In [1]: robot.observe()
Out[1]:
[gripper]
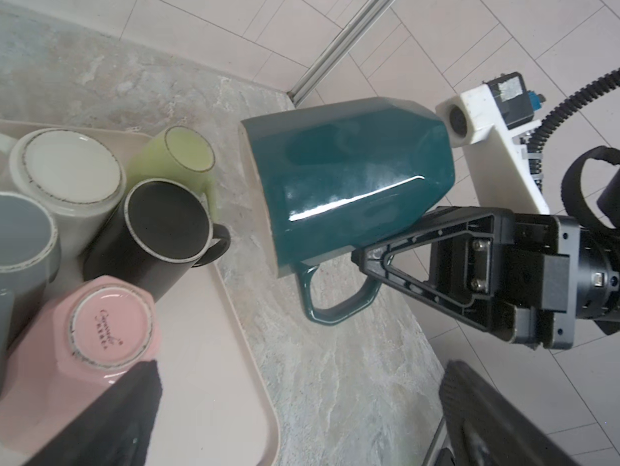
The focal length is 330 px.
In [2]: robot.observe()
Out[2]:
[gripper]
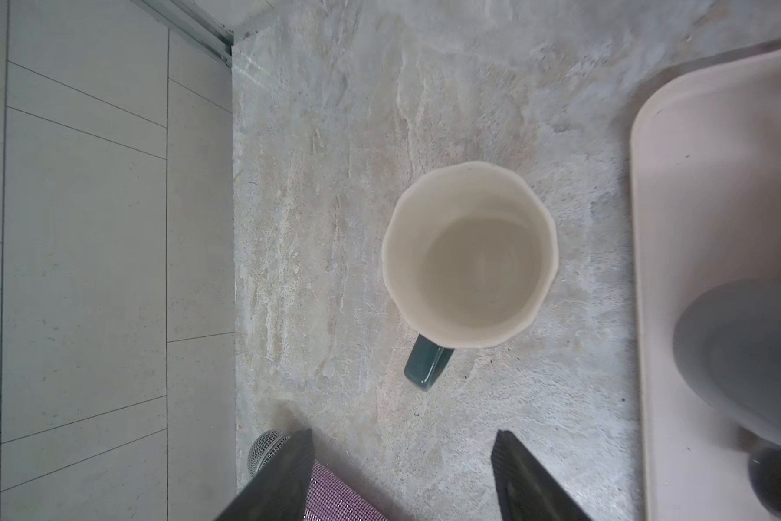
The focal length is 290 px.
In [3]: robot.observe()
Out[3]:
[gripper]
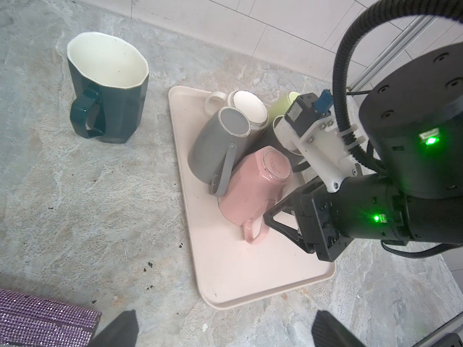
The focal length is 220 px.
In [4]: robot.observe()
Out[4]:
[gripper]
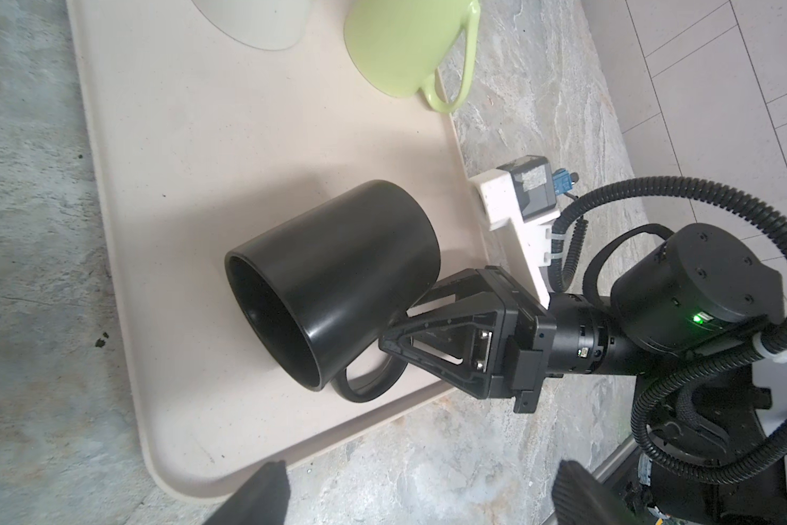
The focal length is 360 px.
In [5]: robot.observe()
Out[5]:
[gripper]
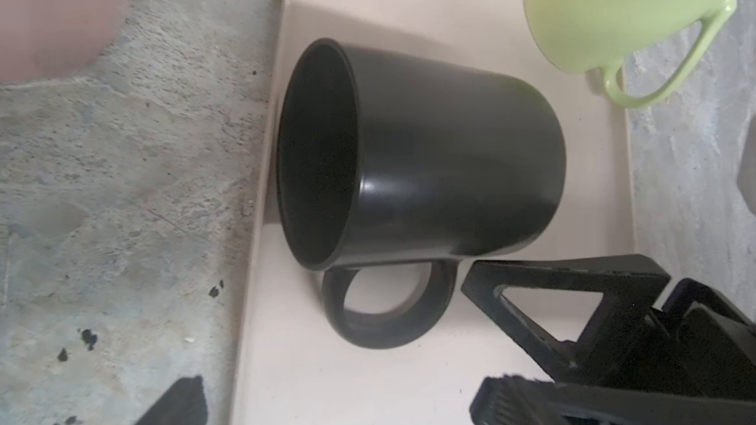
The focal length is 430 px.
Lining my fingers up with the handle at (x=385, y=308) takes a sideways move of 1.9 cm to the right.
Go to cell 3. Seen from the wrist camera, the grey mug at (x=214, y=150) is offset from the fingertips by 1.2 cm to the left.
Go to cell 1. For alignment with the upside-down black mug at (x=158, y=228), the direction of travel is left.
